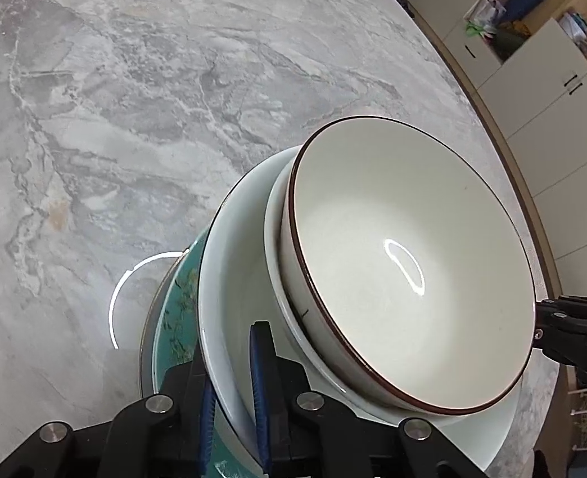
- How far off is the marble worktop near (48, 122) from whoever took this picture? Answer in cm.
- The marble worktop near (48, 122) sits about 21.3 cm away.
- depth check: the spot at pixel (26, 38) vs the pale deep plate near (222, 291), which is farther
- The spot at pixel (26, 38) is more distant.
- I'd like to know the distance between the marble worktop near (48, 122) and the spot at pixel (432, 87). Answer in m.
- Roughly 0.496 m in a straight line.
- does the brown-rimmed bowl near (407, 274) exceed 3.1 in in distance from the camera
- Yes.
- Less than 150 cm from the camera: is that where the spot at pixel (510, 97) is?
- No.
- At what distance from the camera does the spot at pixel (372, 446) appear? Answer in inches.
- The depth is 2.7 in.
